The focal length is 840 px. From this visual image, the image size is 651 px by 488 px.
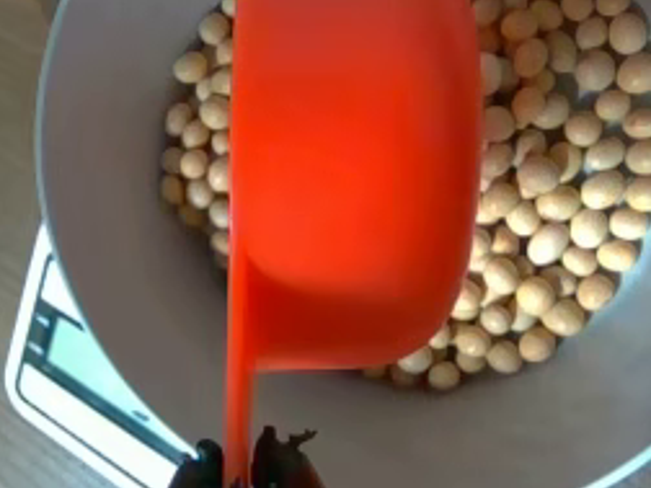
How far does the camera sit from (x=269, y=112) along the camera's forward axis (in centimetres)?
9.3

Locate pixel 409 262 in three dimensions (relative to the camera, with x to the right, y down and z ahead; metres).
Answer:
(0.009, 0.002, 0.100)

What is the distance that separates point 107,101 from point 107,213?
2.2 centimetres

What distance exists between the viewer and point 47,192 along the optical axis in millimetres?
149

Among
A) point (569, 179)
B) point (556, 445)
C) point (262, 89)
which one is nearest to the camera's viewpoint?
point (262, 89)

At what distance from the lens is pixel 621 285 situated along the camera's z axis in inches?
6.29

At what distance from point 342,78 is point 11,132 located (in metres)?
0.19

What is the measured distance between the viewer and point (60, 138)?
151mm

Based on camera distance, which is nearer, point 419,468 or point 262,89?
point 262,89

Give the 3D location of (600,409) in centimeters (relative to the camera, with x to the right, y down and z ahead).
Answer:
(4.3, 2.6, 13.9)

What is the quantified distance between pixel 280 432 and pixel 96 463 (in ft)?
0.35

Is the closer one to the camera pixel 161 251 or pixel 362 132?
pixel 362 132

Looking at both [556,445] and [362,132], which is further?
[556,445]

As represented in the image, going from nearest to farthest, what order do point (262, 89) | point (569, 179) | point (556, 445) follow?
point (262, 89) → point (556, 445) → point (569, 179)

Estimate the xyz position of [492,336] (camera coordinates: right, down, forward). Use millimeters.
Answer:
(31, 18, 167)

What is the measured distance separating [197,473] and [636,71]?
10.5cm

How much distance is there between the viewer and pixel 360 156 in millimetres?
95

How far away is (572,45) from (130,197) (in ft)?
0.29

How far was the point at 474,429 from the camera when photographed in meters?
0.15

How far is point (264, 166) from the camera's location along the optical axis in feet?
0.31

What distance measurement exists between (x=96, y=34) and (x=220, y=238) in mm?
49

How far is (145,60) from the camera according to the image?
0.16m

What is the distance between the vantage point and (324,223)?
0.314ft
